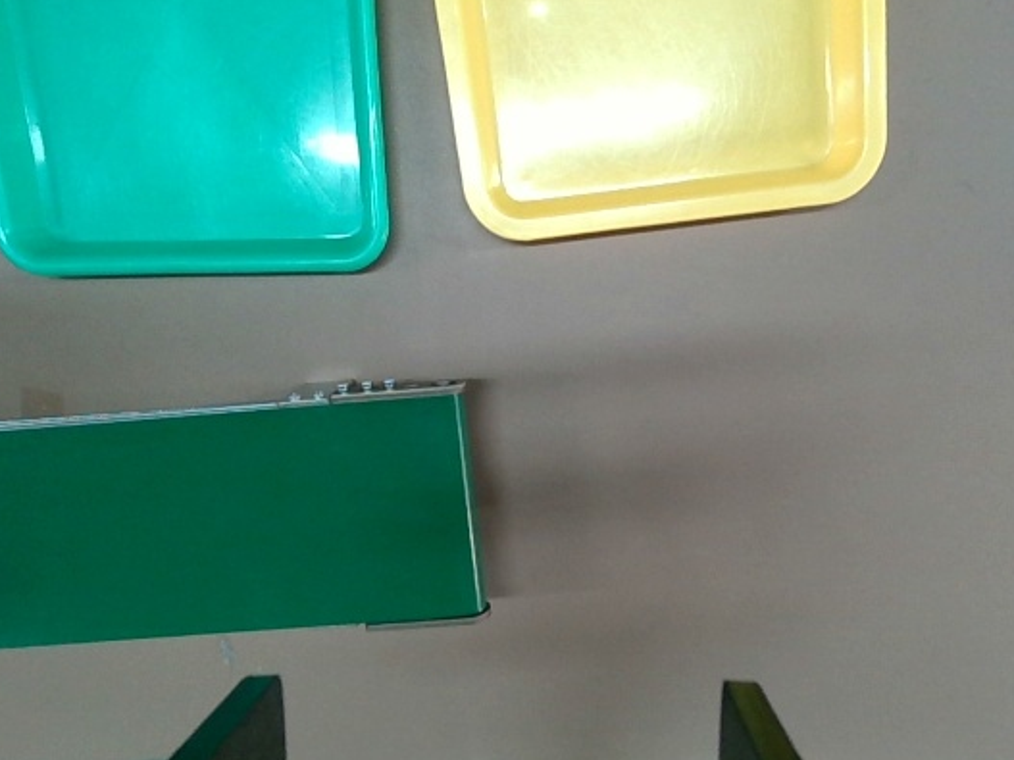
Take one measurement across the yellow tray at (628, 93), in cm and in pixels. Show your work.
Actual size ≈ 26.7 cm
Opposite edges: (453, 101), (886, 101)
Size in the image = 886 - 453 = 433 px
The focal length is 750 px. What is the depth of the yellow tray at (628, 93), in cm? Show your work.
Distance = focal length * actual size / size in the image = 750 * 26.7 / 433 = 46.2 cm
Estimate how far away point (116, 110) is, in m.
0.475
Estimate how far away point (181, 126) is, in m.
0.478
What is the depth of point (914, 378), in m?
0.524
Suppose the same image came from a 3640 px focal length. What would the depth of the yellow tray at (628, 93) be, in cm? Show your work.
Distance = focal length * actual size / size in the image = 3640 * 26.7 / 433 = 224.5 cm
